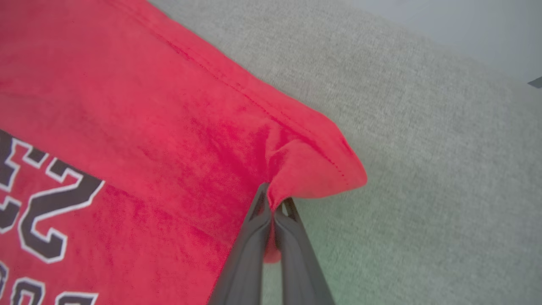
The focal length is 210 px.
**Question:** What's the distance between the point at (127,54) and the point at (482,278)? I need it in inches. Answer in a sentence.
**Answer:** The segment joining the point at (127,54) and the point at (482,278) has a length of 11.3 inches.

**Question:** What's the distance between the point at (258,87) and the point at (404,188)? I need it in inches. Answer in a sentence.
**Answer:** The segment joining the point at (258,87) and the point at (404,188) has a length of 4.7 inches.

**Question:** What's the distance between the point at (132,75) and the point at (489,289)? I need it in inches. Answer in a sentence.
**Answer:** The segment joining the point at (132,75) and the point at (489,289) has a length of 11.1 inches.

**Question:** depth from camera for the point at (127,54)
I need it in inches. Answer in a sentence.
**Answer:** From where the picture was taken, the point at (127,54) is about 6.0 inches away.

**Question:** The point at (482,278) is how far from the camera? I need it in inches. Answer in a sentence.
**Answer:** In this image, the depth of the point at (482,278) is roughly 5.1 inches.

**Question:** quick q: the point at (489,289) under 10 inches from the cam?
**Answer:** Yes

